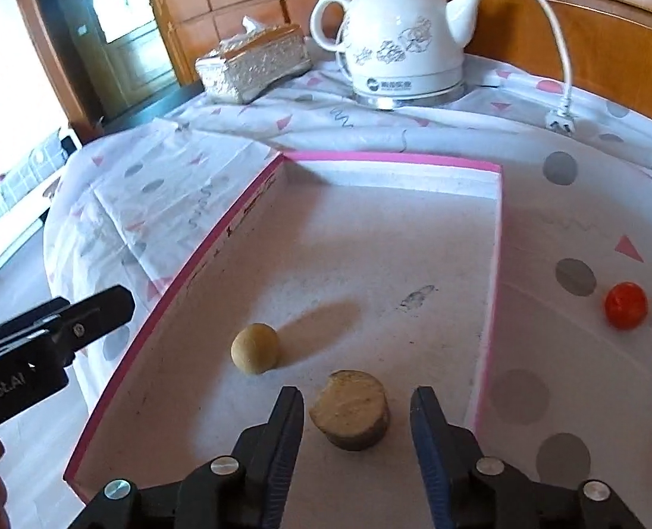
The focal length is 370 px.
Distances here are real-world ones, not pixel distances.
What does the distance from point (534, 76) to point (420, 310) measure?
376 millimetres

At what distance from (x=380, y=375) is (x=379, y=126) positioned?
0.266 m

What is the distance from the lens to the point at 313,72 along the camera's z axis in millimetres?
578

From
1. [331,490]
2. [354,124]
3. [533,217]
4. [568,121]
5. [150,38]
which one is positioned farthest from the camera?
[150,38]

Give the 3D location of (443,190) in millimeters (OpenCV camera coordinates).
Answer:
(89, -58, 267)

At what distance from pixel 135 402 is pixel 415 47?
0.419 m

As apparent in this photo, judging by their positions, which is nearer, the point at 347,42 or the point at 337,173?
the point at 337,173

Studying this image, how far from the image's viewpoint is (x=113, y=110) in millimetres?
3287

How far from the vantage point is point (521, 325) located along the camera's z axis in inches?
7.09

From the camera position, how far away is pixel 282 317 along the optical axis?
0.717ft

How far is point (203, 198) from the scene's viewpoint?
1.166 feet

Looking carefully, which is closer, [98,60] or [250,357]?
[250,357]

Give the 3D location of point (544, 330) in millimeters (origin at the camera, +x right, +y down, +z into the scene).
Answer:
(120, 35, 174)

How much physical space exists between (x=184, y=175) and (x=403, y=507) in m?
0.405

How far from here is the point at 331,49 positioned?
44.4 cm

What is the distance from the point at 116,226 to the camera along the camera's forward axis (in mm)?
369

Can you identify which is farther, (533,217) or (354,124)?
(354,124)

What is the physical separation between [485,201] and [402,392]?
0.160m

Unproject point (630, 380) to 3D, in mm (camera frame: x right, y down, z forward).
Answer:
(165, 60, 140)

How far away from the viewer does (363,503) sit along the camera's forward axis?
0.135 meters

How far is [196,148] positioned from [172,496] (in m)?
0.469

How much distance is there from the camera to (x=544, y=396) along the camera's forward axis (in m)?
0.150

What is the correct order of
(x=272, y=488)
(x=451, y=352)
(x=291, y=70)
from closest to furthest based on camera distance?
(x=272, y=488), (x=451, y=352), (x=291, y=70)
